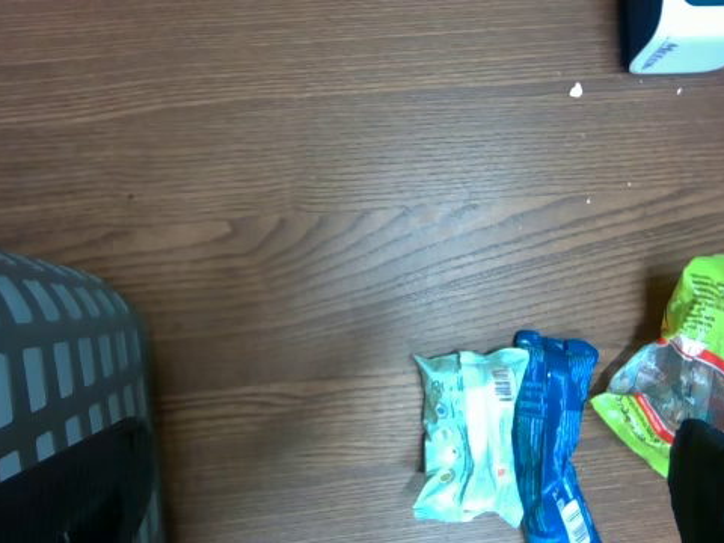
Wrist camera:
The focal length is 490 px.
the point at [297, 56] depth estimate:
37.8 centimetres.
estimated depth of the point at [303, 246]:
37.5 centimetres.
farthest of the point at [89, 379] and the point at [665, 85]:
The point at [665, 85].
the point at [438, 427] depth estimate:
34.9 centimetres.
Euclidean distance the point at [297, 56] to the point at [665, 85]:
29.9 centimetres.
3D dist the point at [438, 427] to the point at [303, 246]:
16.6 centimetres.
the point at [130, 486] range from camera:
8.7 centimetres.
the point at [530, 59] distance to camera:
38.0 centimetres.
